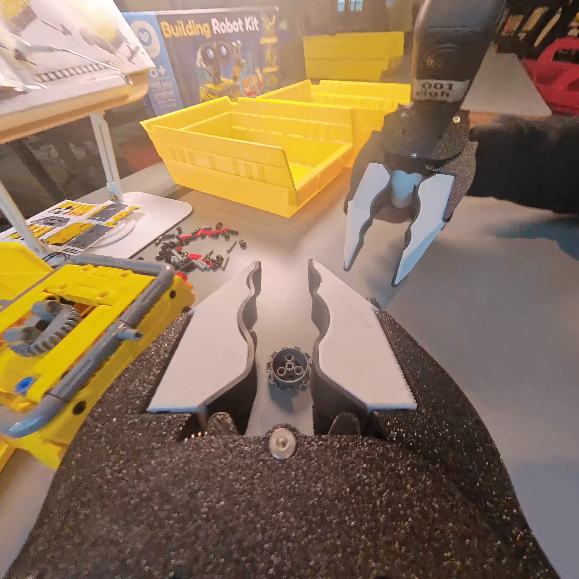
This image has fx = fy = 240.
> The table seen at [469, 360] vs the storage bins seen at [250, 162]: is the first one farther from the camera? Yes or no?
No
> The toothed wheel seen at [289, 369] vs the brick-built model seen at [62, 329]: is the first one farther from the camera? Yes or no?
Yes
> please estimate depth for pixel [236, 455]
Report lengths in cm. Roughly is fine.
Roughly 5cm
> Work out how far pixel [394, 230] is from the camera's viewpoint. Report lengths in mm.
Roughly 343mm
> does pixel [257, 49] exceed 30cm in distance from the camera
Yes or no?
Yes
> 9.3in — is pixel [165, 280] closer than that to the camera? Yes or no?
Yes
